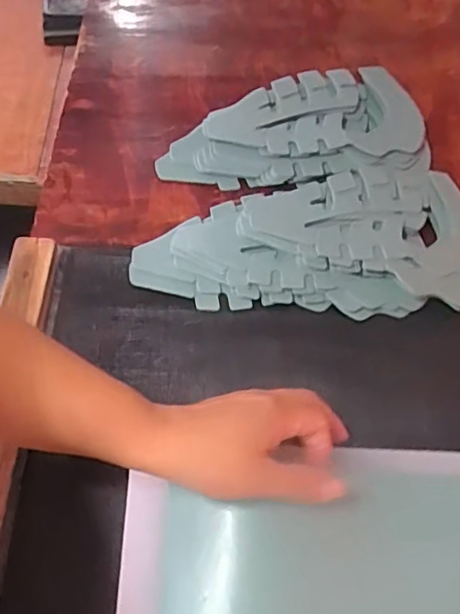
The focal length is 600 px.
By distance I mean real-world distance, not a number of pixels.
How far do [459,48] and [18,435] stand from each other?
23.40 inches

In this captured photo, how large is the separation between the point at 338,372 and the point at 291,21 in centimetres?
41.4

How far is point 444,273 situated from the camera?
1.577 feet

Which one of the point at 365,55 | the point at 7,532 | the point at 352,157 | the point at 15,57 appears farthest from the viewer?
the point at 15,57

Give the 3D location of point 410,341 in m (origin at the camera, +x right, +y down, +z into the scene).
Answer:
(0.136, 0.027, 0.469)

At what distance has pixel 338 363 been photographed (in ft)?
1.506

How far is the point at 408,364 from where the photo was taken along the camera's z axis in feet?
1.513

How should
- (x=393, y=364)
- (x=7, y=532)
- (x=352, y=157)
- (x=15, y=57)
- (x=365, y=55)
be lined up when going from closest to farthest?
(x=7, y=532) < (x=393, y=364) < (x=352, y=157) < (x=365, y=55) < (x=15, y=57)

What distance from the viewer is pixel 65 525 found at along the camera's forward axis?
383mm

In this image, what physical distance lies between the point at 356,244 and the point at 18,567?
13.38 inches

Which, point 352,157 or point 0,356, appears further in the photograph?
point 352,157

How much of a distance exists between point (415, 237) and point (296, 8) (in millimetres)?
337

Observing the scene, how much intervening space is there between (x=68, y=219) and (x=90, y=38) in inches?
10.11

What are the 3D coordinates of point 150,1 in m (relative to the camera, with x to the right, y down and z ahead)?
(-0.093, -0.354, 0.704)

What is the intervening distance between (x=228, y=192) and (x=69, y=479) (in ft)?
0.954

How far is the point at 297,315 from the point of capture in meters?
0.473

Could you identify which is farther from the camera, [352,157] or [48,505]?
[352,157]

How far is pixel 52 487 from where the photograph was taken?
386mm

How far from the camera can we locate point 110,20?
0.676 m

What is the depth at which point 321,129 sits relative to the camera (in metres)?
0.560

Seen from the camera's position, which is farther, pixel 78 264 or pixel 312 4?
pixel 312 4

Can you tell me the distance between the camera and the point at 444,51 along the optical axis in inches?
25.95

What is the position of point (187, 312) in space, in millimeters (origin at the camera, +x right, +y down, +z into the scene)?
(-34, 5, 473)
